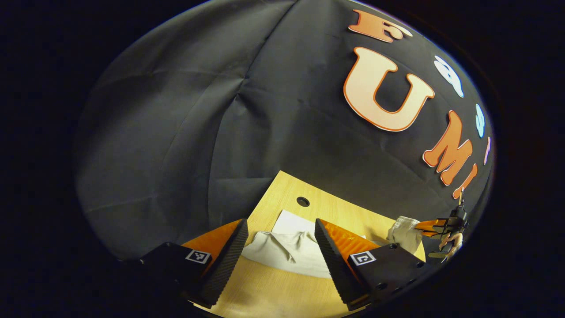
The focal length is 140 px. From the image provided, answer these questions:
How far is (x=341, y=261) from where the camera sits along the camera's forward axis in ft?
0.207

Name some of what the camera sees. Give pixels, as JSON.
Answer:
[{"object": "trousers", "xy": [287, 247]}, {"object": "bench", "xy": [287, 190]}]

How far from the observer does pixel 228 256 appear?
7.4 cm

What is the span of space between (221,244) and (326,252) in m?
0.084

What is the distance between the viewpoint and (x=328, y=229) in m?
0.113

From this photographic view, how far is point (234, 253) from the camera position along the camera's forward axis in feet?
0.280

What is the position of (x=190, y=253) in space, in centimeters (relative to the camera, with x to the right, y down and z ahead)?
(-5.8, 6.5, 5.6)

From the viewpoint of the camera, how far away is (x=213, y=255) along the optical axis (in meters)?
0.066

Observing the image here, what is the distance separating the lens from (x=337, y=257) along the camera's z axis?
0.069 metres

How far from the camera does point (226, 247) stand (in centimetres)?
8.0

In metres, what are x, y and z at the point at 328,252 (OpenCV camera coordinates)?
(0.036, 0.081, 0.086)

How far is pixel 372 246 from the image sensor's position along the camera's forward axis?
7.2 cm
